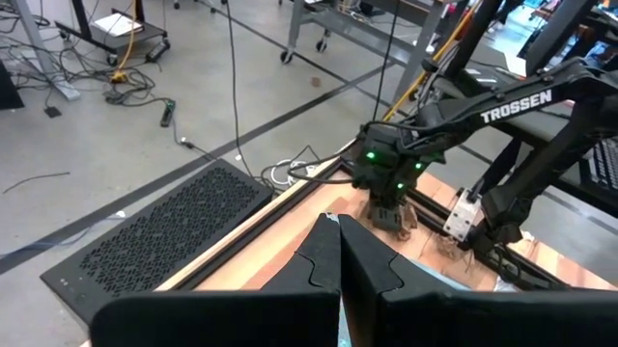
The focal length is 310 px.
> Is pixel (373, 78) nearer to the point the photo was taken from than pixel (547, 37)?
(A) Yes
(B) No
B
> Compute the depth of pixel (527, 149) in camera coordinates.
(A) 98.6 cm
(B) 47.8 cm
A
> What's the depth of pixel (132, 225) in this frame?
(A) 159.5 cm
(B) 48.4 cm
(C) 87.8 cm
(D) 26.6 cm
C
> Which of pixel (362, 159) and pixel (350, 97) is the camera farther from?
(A) pixel (350, 97)
(B) pixel (362, 159)
A
> Estimate how far from the lens pixel (204, 317) is.
(A) 3.4 cm
(B) 1.8 cm
A
